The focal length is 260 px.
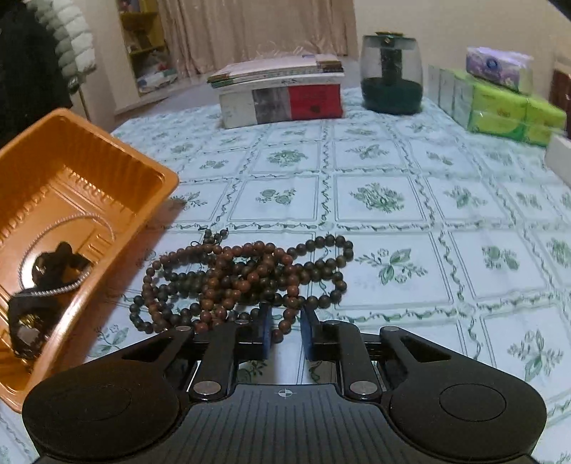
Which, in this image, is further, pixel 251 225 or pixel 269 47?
pixel 269 47

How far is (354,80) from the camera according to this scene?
2.215ft

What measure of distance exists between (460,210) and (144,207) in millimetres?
291

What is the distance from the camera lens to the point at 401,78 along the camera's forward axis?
1.237 ft

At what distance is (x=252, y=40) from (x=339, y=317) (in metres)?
2.072

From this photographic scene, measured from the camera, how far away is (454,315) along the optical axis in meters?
0.141

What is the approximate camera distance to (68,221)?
22.0 cm

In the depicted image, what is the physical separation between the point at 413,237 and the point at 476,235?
2.40 inches

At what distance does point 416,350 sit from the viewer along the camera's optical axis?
72mm

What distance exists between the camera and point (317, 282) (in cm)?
17.9

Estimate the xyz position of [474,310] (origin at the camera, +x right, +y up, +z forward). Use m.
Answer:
(0.124, -0.042, 0.139)

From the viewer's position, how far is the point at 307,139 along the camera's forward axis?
13.65 inches

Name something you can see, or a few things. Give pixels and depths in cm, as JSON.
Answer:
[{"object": "tray", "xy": [107, 171], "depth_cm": 24.5}]

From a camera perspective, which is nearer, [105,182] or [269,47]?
[105,182]

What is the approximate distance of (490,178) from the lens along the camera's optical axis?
234 millimetres

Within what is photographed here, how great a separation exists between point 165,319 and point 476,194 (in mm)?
301

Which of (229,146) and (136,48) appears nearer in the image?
(229,146)

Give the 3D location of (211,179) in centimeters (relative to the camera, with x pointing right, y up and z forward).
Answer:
(-8.8, 7.9, 30.2)
